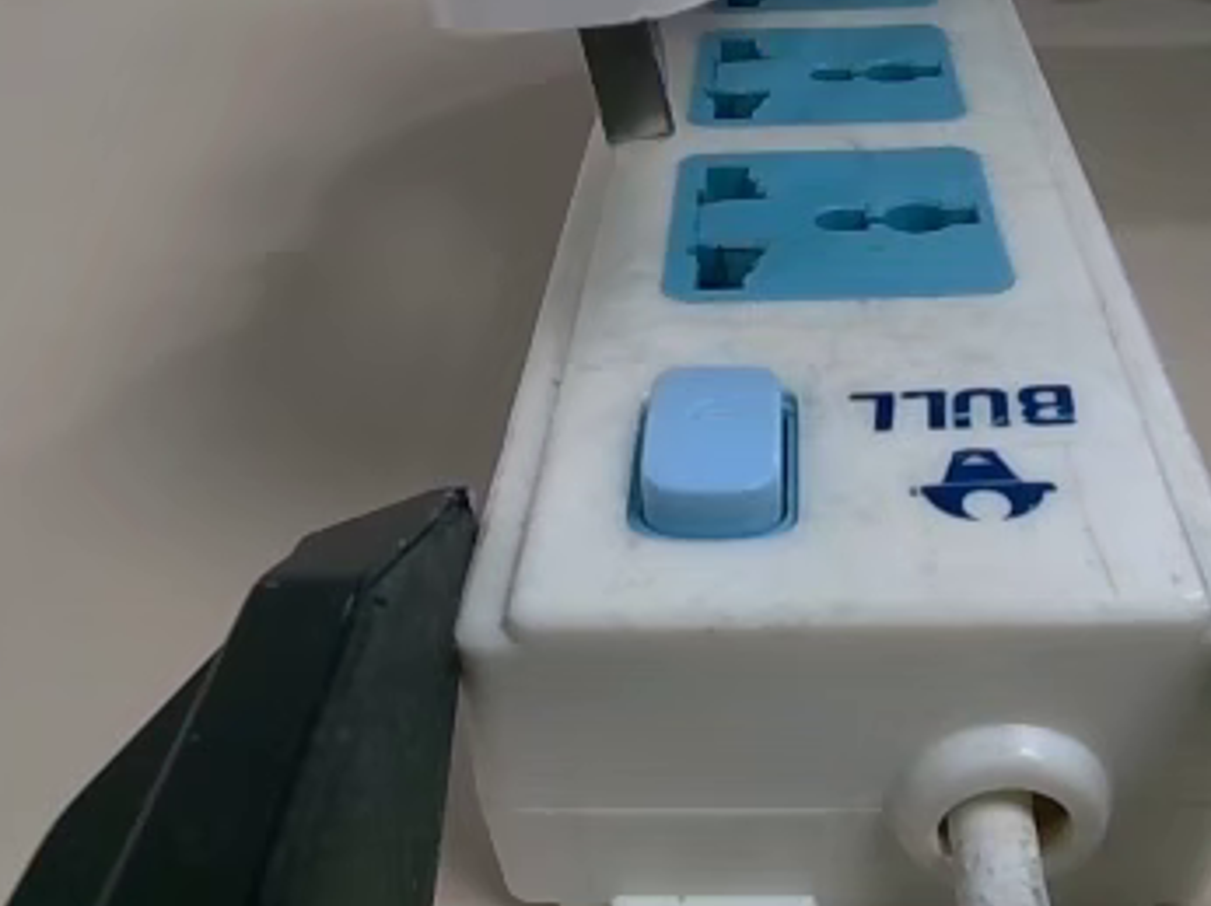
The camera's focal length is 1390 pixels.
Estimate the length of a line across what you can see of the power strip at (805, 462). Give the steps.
Physical size ≈ 5.7 cm
Opposite edges: (480, 549), (1160, 368)
Size in the image = √((1160 − 480)² + (549 − 368)²) = 704 px
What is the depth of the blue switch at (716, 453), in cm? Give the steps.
Physical size ≈ 1.1 cm
Opposite edges: (638, 453), (792, 453)
Size in the image = 792 − 638 = 154 px
Distance = focal length × physical size / size in the image = 1390 × 1.1 / 154 = 9.9 cm
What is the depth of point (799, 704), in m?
0.10
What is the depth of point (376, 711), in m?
0.08
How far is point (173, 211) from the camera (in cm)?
22.7
